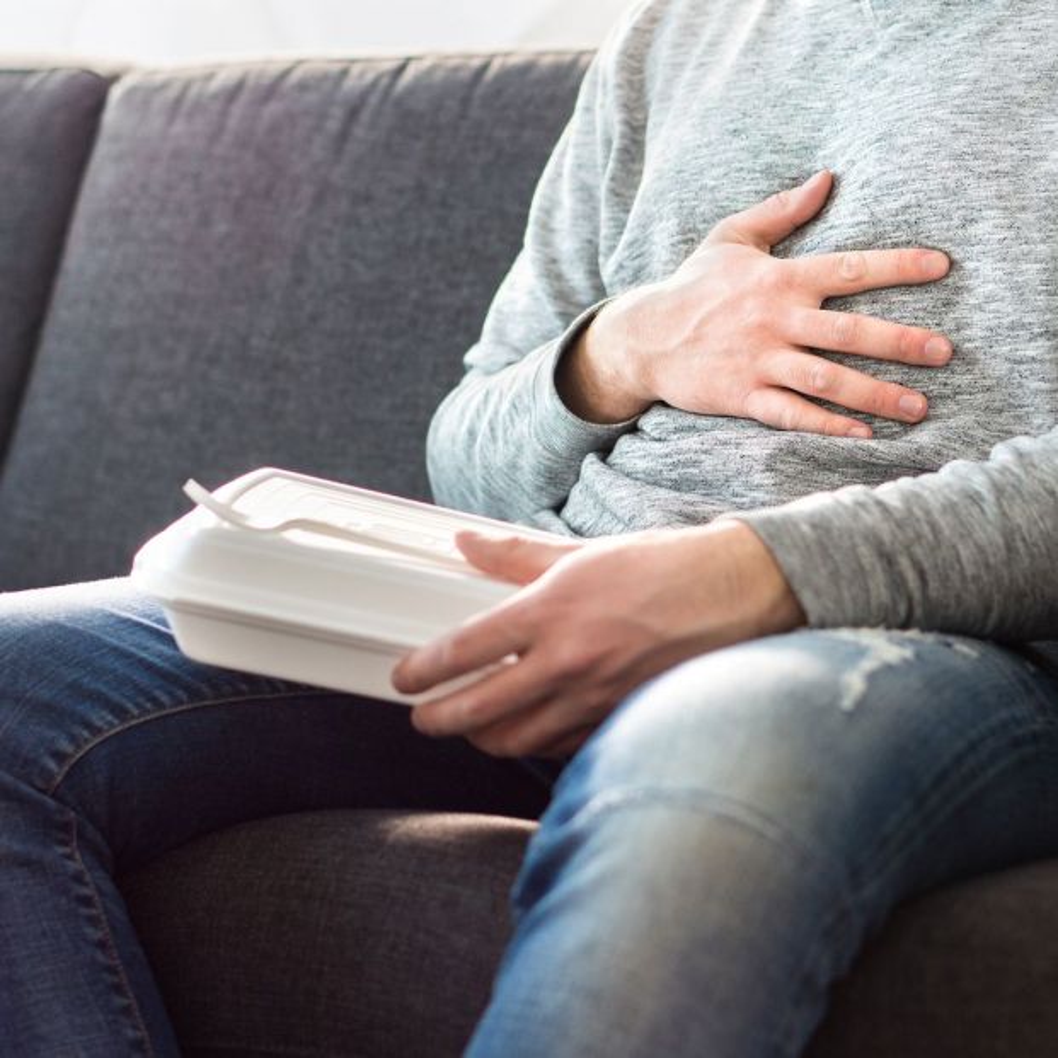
the white plastic container at (316, 580) z distance from camera	113.4cm
